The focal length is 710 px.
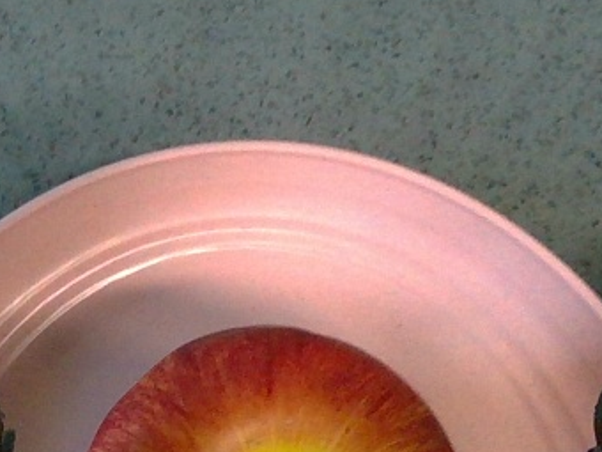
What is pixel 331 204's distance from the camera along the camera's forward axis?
191 mm

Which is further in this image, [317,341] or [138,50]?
[138,50]

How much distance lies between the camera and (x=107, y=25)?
0.799 ft

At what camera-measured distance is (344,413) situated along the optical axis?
0.387ft

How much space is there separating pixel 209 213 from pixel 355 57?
0.090 meters

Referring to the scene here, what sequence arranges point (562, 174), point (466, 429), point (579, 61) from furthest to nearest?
point (579, 61)
point (562, 174)
point (466, 429)

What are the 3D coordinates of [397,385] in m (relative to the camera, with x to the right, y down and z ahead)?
(0.016, 0.028, 0.124)

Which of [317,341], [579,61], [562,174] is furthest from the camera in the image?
[579,61]

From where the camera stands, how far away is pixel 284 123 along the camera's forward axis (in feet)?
0.751

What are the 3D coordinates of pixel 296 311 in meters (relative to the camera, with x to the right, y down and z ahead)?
(-0.001, 0.023, 0.189)

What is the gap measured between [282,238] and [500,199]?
73 mm

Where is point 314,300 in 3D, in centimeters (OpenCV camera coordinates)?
(0.3, 2.0, 19.0)

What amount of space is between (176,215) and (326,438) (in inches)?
3.42

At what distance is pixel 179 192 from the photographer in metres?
0.184

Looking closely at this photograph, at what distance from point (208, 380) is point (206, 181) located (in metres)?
0.076

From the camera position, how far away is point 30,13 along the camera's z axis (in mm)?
244

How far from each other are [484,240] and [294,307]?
2.01 inches

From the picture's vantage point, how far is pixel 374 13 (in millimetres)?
256

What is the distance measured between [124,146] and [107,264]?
0.056 meters

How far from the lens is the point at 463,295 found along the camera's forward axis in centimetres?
18.2

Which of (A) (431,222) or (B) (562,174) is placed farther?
(B) (562,174)

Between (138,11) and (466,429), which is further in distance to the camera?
(138,11)

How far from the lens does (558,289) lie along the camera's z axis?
6.98 inches
